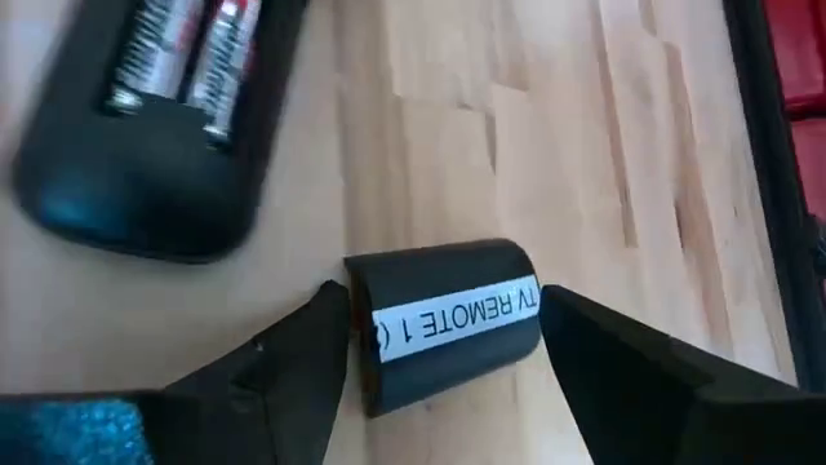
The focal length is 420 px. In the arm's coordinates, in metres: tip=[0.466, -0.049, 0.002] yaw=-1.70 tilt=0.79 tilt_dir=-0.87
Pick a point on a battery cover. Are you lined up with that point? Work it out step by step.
Battery cover: at (444, 322)
Going straight down, the gripper lands at: (450, 304)
Error right in the picture ≈ -0.007 m
Error up in the picture ≈ -0.004 m
Picture right, in the arm's axes = (cos(yaw), sin(yaw)) = (cos(-1.70), sin(-1.70)) = (-0.129, -0.992)
Picture up, in the arm's axes = (-sin(yaw), cos(yaw)) = (0.992, -0.129)
Move = error right · picture right + error up · picture up = -0.007 · (-0.129, -0.992) + (-0.004) · (0.992, -0.129) = (-0.003, 0.007) m
New position = tip + move = (0.466, -0.049) + (-0.003, 0.007) = (0.463, -0.042) m
Distance to move = √((-0.003)² + 0.007²) = 0.008 m
Lined up (within 0.02 m)? 0.008 < 0.02, so yes
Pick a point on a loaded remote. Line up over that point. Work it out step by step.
Loaded remote: at (163, 123)
Going straight down, the gripper lands at: (450, 304)
Error right in the picture ≈ -0.069 m
Error up in the picture ≈ 0.031 m
Picture right, in the arm's axes = (cos(yaw), sin(yaw)) = (cos(-1.70), sin(-1.70)) = (-0.129, -0.992)
Picture up, in the arm's axes = (-sin(yaw), cos(yaw)) = (0.992, -0.129)
Move = error right · picture right + error up · picture up = -0.069 · (-0.129, -0.992) + 0.031 · (0.992, -0.129) = (0.040, 0.064) m
New position = tip + move = (0.466, -0.049) + (0.040, 0.064) = (0.506, 0.015) m
Distance to move = √(0.040² + 0.064²) = 0.075 m
Lined up before the move (within 0.02 m)? 0.075 ≥ 0.02, so no
